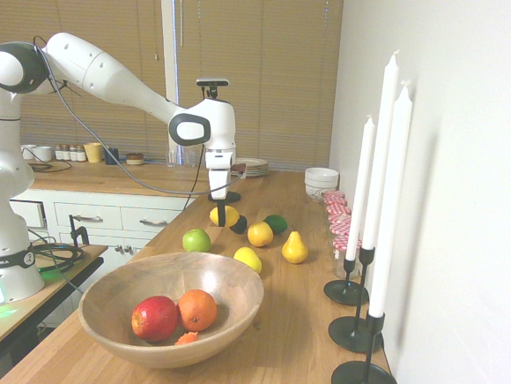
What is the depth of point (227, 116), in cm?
90.8
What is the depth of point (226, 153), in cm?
93.2
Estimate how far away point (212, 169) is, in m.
0.903
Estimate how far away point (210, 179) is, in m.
0.895
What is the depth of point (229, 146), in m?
0.934
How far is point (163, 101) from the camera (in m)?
0.970
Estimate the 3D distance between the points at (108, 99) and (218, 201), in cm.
37.6
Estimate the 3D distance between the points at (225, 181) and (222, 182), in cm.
0.7
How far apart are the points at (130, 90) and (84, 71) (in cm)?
11.2
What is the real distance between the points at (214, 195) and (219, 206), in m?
0.072
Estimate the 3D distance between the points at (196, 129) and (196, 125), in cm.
0.9
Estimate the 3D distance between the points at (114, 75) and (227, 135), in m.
0.304
